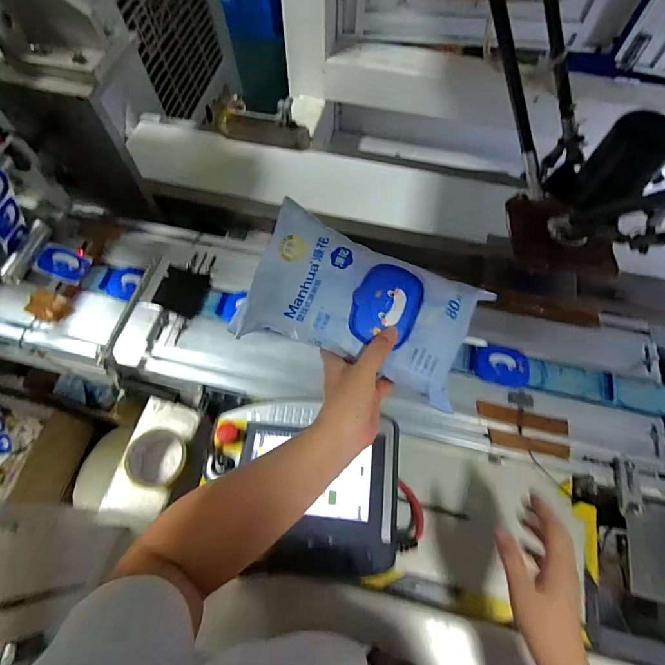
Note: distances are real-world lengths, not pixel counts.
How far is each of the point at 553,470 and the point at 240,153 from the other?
799mm

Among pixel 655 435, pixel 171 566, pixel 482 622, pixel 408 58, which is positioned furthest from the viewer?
pixel 408 58

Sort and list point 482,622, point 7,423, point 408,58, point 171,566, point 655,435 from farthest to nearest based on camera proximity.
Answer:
point 7,423
point 408,58
point 655,435
point 482,622
point 171,566

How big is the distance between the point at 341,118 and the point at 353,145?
78mm

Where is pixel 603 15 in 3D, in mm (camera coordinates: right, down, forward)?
(581, -679, 859)

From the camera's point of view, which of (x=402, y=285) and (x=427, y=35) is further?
(x=427, y=35)

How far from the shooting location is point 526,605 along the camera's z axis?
1.210ft

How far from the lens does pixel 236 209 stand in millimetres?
775

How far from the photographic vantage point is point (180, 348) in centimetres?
61.1

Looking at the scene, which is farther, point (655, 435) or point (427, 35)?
point (427, 35)

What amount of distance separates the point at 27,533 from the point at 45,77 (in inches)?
23.56

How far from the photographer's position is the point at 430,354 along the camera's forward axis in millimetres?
392

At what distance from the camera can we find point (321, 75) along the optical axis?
37.29 inches

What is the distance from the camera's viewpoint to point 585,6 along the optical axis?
84.2cm

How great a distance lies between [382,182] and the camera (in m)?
0.807

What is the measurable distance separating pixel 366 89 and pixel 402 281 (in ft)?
2.563

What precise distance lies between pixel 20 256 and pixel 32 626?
49.3cm

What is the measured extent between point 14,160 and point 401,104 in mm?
822

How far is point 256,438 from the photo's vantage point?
52.8 cm

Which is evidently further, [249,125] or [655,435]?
[249,125]

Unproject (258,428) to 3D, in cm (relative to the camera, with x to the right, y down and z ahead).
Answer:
(-9.8, 12.8, 53.3)

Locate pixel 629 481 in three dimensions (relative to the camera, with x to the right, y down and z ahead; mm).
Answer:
(388, 195, 523)

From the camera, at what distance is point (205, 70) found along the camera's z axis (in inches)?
52.55
